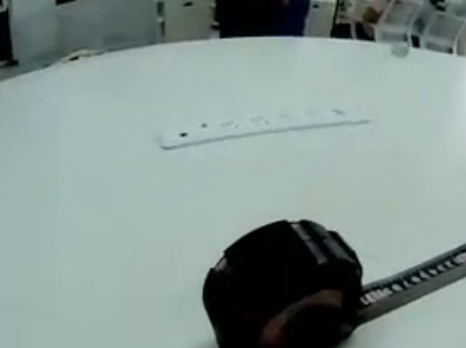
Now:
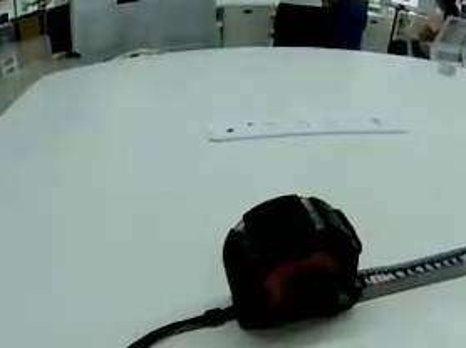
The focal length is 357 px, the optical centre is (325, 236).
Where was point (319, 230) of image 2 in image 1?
[321, 264]
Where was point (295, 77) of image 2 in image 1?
[246, 70]
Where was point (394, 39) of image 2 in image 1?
[337, 22]
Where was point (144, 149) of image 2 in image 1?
[92, 165]
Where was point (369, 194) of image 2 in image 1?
[345, 197]
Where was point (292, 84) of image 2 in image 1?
[243, 77]
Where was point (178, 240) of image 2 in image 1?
[143, 273]
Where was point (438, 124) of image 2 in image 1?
[401, 111]
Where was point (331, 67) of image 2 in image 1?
[281, 57]
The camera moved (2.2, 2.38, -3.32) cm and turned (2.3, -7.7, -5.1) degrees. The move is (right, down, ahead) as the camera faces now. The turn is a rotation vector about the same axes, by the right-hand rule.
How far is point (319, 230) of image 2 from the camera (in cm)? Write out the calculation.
In image 1: (321, 264)
Lens distortion: small
Without the rotation = (321, 264) rotated by (-2.3, 7.7, 5.1) degrees = (366, 280)
Shift in y = 280 - 230 = 50 px
Pixels from centre = 280 - 236 = 44 px
Depth = (focal length * move down - pixels from centre * move ahead) / shift = (357 * 2.38 - 44 * (-3.32)) / 50 = (849.66 - (-146.08)) / 50 = 995.74 / 50 = 19.9 cm
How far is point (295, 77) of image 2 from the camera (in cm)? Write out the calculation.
In image 1: (246, 70)
Lens distortion: too large to triangulate
Depth: about 69.3 cm
